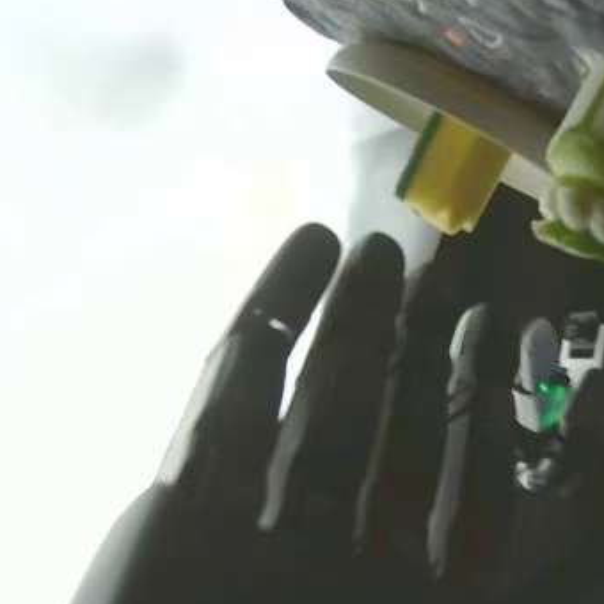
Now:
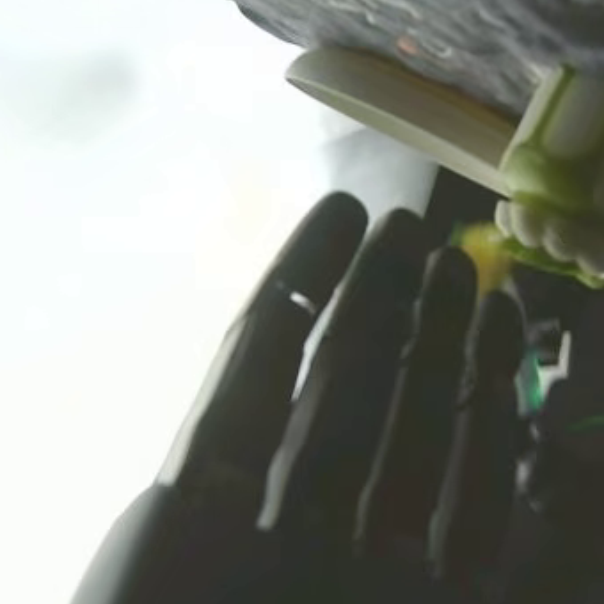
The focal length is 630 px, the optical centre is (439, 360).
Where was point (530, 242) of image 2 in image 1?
[576, 225]
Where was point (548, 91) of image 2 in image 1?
[600, 76]
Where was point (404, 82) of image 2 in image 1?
[447, 75]
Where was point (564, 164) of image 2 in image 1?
out of view
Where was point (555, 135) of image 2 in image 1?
out of view
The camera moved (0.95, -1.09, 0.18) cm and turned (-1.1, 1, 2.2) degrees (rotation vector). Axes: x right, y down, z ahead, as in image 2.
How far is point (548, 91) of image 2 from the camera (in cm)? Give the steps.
Same point in image 1: (600, 76)
Lens distortion: too large to triangulate
Depth by eye: about 16.7 cm
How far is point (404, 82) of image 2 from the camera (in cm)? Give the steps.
Same point in image 1: (447, 75)
Lens distortion: too large to triangulate
Depth by eye: about 28.3 cm
